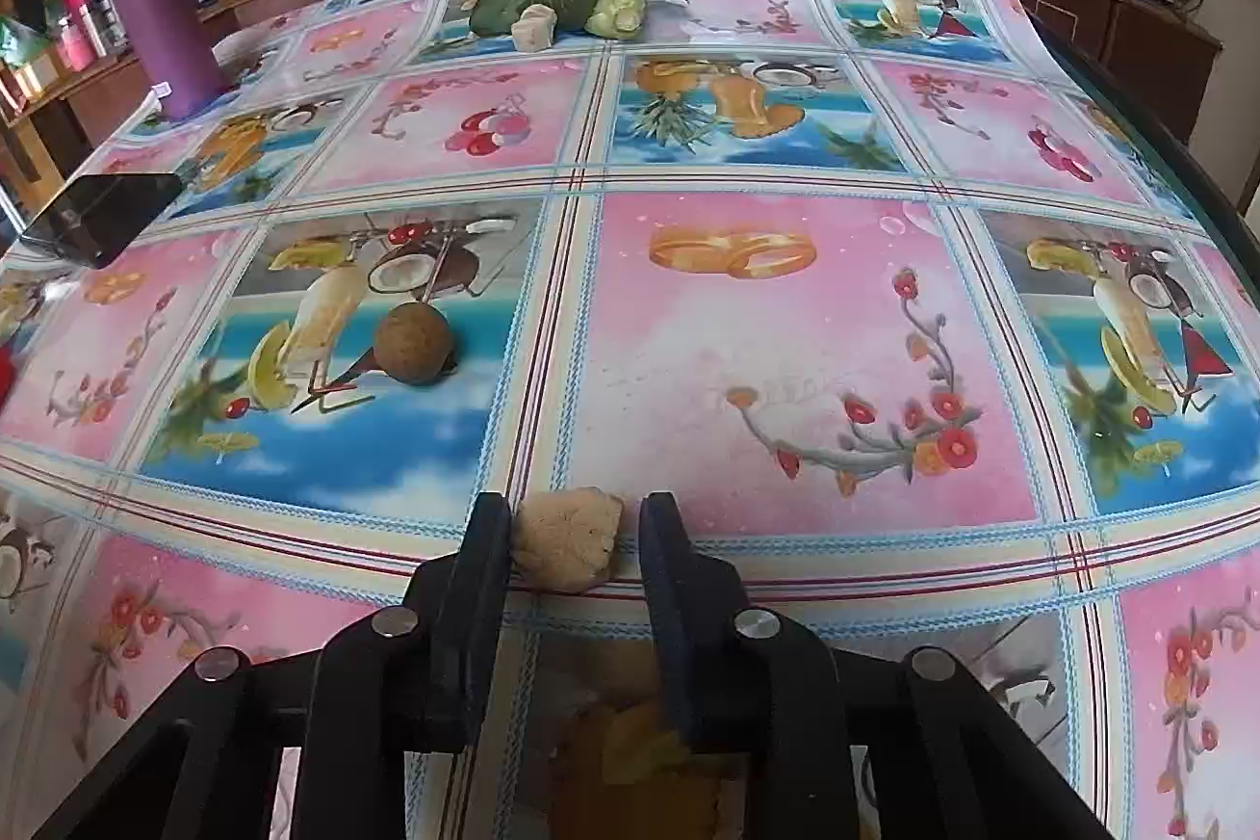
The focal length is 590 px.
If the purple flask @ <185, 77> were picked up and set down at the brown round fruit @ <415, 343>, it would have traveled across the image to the right.
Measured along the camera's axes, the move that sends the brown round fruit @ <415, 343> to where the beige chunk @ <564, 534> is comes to 1.6 in right, 1.6 in down and 1.2 in back.
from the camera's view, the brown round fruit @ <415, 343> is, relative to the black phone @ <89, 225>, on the right.
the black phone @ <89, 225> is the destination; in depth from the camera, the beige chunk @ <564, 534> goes farther
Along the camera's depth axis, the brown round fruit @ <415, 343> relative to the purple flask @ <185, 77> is closer.
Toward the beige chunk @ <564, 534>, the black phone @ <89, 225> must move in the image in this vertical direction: down.
